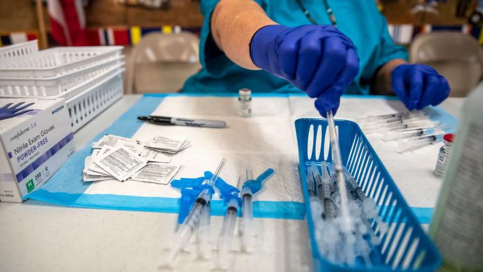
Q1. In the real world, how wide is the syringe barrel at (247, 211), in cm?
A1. Approximately 1.1 cm

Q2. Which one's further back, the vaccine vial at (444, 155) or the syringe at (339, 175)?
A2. The vaccine vial

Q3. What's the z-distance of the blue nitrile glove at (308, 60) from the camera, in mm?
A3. Approximately 372 mm

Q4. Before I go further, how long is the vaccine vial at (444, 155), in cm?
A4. Approximately 4.8 cm

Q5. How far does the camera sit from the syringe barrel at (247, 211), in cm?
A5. Approximately 35.7 cm

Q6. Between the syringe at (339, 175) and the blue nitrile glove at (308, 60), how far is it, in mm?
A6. Approximately 119 mm

